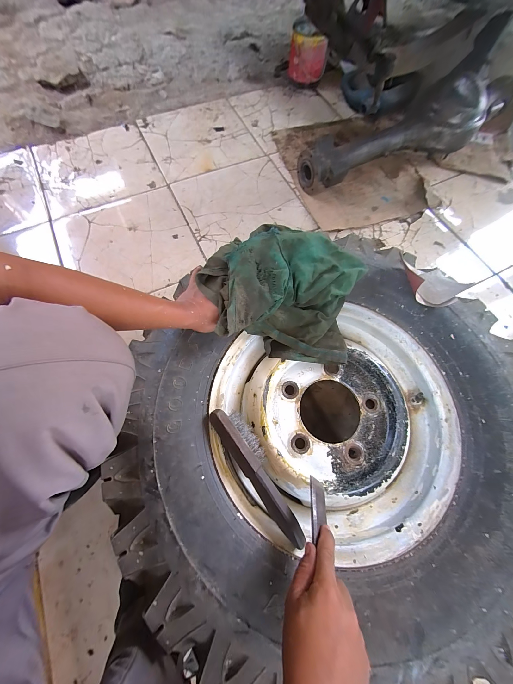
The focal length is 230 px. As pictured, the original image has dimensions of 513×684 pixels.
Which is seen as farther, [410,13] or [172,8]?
[410,13]

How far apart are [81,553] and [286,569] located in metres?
0.445

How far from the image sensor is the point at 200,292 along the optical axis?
404 millimetres

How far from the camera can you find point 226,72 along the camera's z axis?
1025mm

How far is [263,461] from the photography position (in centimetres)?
39.0

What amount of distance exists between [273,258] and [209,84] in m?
1.184

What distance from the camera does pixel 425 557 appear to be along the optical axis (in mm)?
336

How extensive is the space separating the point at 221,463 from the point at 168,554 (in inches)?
5.05

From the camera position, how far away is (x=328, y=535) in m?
0.307

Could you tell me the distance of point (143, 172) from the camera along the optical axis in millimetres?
838

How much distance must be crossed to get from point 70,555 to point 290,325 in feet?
2.141

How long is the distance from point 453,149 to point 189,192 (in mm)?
989

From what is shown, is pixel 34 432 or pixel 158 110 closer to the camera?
pixel 34 432

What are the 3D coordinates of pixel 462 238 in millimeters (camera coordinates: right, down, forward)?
(706, -355, 789)

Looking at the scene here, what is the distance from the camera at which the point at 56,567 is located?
1.528 feet

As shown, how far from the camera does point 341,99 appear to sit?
3.325 feet

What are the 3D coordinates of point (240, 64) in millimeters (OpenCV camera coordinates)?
(-71, -1254, 1039)

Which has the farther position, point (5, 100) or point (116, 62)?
point (116, 62)

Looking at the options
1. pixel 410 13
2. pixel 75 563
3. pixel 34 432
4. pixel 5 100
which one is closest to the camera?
pixel 34 432

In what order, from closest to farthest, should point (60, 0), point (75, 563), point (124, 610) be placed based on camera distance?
point (124, 610) → point (75, 563) → point (60, 0)

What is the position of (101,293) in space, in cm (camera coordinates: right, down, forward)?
(-18.2, -5.7, 26.9)

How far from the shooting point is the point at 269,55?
3.613ft

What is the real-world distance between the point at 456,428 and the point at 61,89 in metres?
1.804
